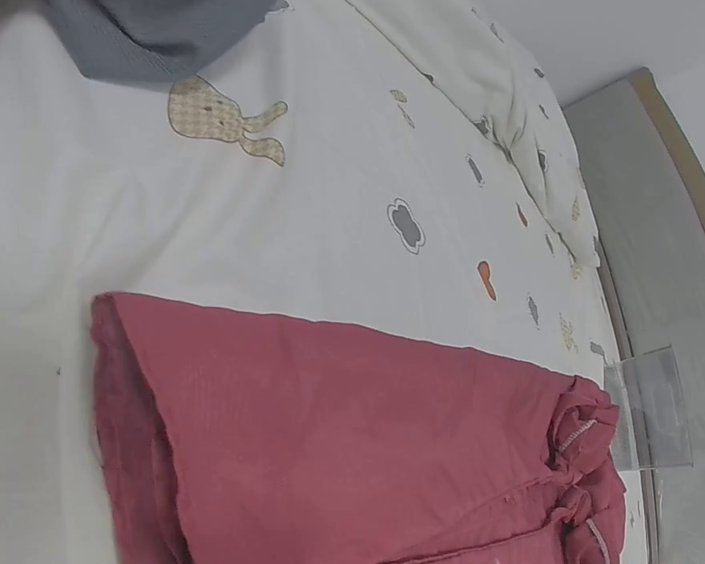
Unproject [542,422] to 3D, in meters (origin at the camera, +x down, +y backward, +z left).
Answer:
(0.135, -0.396, -0.199)

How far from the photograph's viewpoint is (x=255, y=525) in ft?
0.43

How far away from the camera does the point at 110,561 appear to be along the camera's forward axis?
0.10m

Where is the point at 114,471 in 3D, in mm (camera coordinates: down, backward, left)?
(59, -110, 77)

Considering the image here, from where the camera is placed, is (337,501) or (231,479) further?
(337,501)

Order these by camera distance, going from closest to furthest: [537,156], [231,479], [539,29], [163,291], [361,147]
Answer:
1. [231,479]
2. [163,291]
3. [361,147]
4. [537,156]
5. [539,29]

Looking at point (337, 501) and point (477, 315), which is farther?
point (477, 315)

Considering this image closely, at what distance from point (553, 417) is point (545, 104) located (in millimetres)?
903

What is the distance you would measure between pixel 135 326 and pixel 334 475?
0.359 feet

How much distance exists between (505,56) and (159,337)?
0.67 m

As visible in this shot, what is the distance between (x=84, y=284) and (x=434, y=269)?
0.27 m

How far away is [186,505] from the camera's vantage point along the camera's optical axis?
111 millimetres

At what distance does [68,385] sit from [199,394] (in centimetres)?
4.6

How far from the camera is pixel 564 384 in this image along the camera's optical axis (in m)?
0.46

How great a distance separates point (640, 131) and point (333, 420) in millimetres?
1477

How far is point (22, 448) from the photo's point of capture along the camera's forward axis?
96mm

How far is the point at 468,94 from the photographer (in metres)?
0.61

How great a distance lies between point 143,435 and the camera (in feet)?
0.39

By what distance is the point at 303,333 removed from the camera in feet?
0.60

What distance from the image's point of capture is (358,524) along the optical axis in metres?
0.17

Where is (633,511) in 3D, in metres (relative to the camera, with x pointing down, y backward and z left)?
(0.479, -0.772, -0.666)

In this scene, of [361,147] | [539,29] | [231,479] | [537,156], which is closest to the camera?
[231,479]

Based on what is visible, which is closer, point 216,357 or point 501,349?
point 216,357
